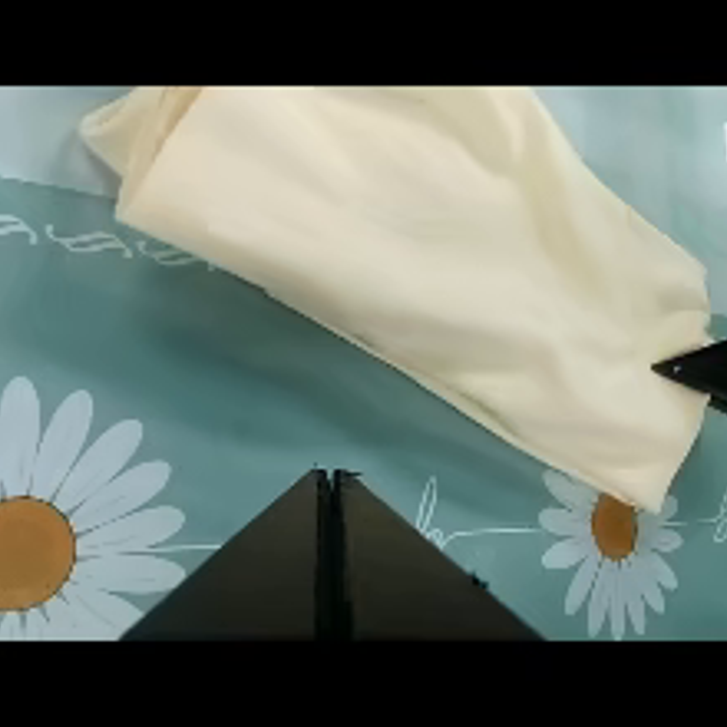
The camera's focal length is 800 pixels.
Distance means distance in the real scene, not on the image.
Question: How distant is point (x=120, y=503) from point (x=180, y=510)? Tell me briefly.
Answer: Straight line: 0.024 meters.

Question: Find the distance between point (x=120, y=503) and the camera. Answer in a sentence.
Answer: It's about 0.291 meters away.

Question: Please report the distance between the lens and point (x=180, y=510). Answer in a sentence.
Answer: It's 0.304 meters away.

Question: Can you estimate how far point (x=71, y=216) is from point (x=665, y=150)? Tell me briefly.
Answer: Roughly 0.395 meters in a straight line.

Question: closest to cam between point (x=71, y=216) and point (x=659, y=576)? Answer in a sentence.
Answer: That would be point (x=71, y=216).

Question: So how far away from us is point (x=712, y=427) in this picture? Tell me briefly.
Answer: 0.516 meters from the camera.

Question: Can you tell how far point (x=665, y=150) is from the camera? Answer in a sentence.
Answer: The depth is 0.529 meters.

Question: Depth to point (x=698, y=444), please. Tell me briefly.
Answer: Somewhere near 0.505 meters.

